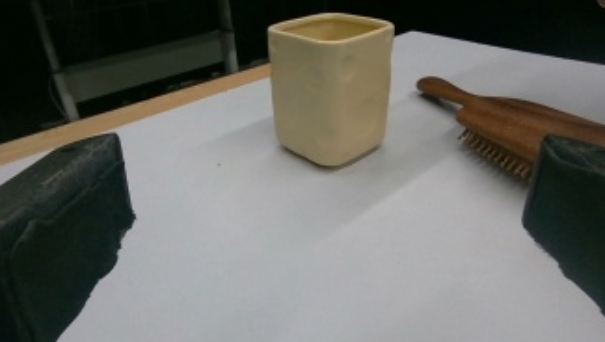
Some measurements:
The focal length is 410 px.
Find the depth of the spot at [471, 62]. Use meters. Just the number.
0.577
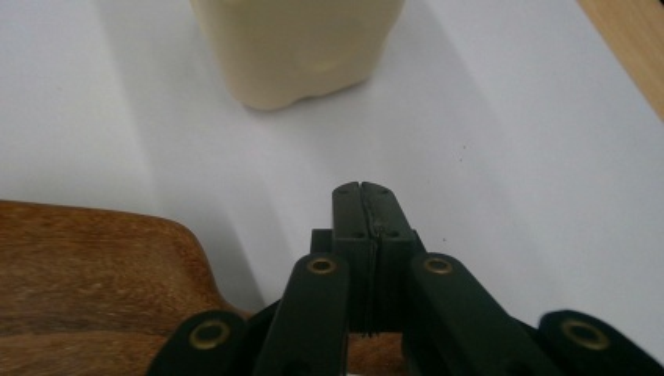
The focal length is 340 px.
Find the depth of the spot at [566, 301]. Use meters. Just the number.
0.167
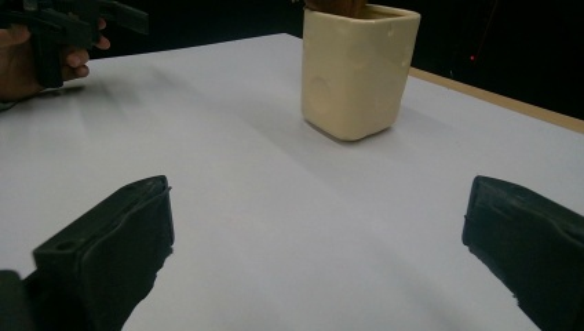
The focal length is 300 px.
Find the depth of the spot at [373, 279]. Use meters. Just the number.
0.170
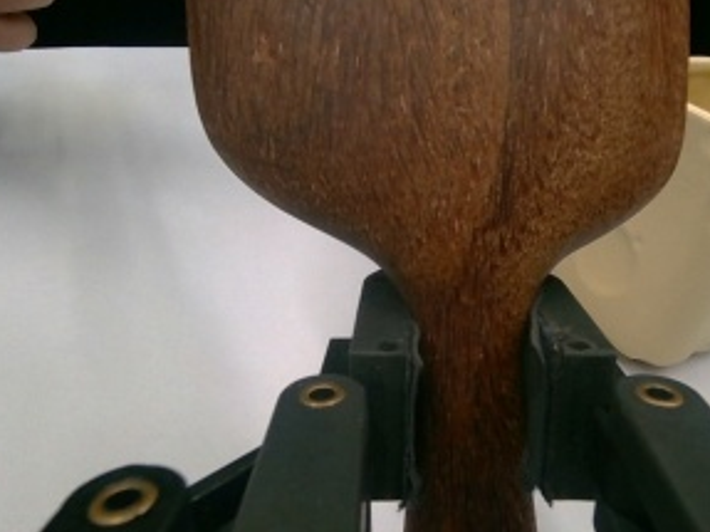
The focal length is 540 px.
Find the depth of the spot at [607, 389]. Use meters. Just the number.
0.069
